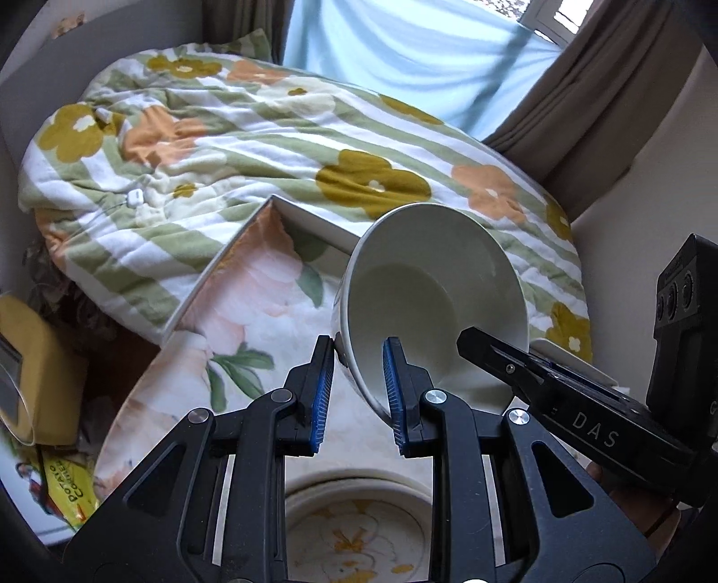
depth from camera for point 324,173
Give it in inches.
I'd estimate 24.8 in.
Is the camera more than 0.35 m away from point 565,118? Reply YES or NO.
YES
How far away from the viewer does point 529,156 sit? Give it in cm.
Roughly 97.8 cm from the viewpoint.
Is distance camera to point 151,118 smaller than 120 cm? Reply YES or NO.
YES
